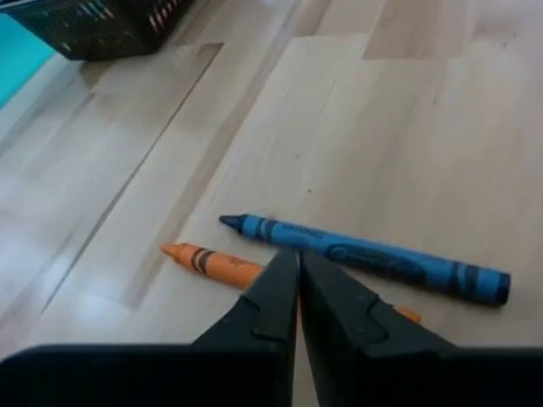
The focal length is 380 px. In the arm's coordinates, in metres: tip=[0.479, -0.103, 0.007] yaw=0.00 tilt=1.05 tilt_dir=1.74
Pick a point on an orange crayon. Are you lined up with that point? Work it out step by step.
Orange crayon: pixel (231, 271)
Spot straight below the gripper: (307, 283)
Error right in the picture ≈ -0.024 m
Error up in the picture ≈ 0.005 m
Picture right, in the arm's axes = (cos(yaw), sin(yaw)) = (cos(0.00), sin(0.00)) = (1.000, 0.000)
Picture up, in the arm's axes = (-sin(yaw), cos(yaw)) = (0.000, 1.000)
Move = error right · picture right + error up · picture up = -0.024 · (1.000, 0.000) + 0.005 · (0.000, 1.000) = (-0.024, 0.005) m
Target = tip + move = (0.479, -0.103) + (-0.024, 0.005) = (0.455, -0.098) m
Distance to move = √((-0.024)² + 0.005²) = 0.025 m
Lined up (within 0.02 m)? 0.025 ≥ 0.02, so no
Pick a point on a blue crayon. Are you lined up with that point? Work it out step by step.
Blue crayon: pixel (477, 283)
Spot straight below the gripper: (307, 283)
Error right in the picture ≈ 0.045 m
Error up in the picture ≈ -0.011 m
Picture right, in the arm's axes = (cos(yaw), sin(yaw)) = (cos(0.00), sin(0.00)) = (1.000, 0.000)
Picture up, in the arm's axes = (-sin(yaw), cos(yaw)) = (0.000, 1.000)
Move = error right · picture right + error up · picture up = 0.045 · (1.000, 0.000) + (-0.011) · (0.000, 1.000) = (0.045, -0.011) m
Target = tip + move = (0.479, -0.103) + (0.045, -0.011) = (0.524, -0.114) m
Distance to move = √(0.045² + (-0.011)²) = 0.046 m
Lined up (within 0.02 m)? 0.046 ≥ 0.02, so no
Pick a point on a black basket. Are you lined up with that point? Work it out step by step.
Black basket: pixel (99, 22)
Spot straight below the gripper: (307, 283)
Error right in the picture ≈ -0.108 m
Error up in the picture ≈ 0.172 m
Picture right, in the arm's axes = (cos(yaw), sin(yaw)) = (cos(0.00), sin(0.00)) = (1.000, 0.000)
Picture up, in the arm's axes = (-sin(yaw), cos(yaw)) = (0.000, 1.000)
Move = error right · picture right + error up · picture up = -0.108 · (1.000, 0.000) + 0.172 · (0.000, 1.000) = (-0.108, 0.172) m
Target = tip + move = (0.479, -0.103) + (-0.108, 0.172) = (0.371, 0.069) m
Distance to move = √((-0.108)² + 0.172²) = 0.203 m
Lined up (within 0.02 m)? 0.203 ≥ 0.02, so no
